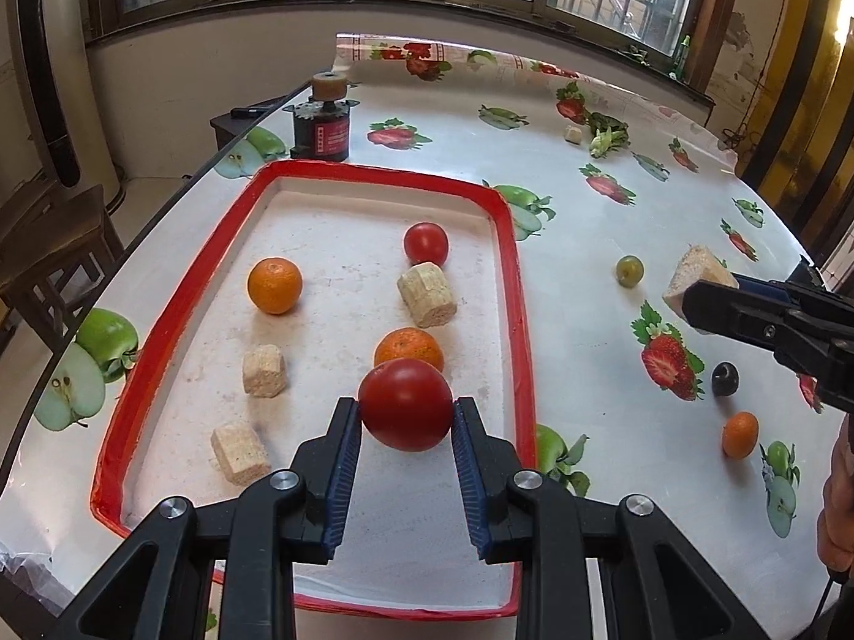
**Question:** With a depth crop keeping only points closer than some threshold, which of the beige chunk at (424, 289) or the red tomato at (404, 397) could be kept while the other is removed?
[A] the beige chunk
[B] the red tomato
**Answer:** B

**Question:** If someone denied that the red tomato at (404, 397) is nearer the camera than the beige chunk, would they be wrong or right?
[A] wrong
[B] right
**Answer:** A

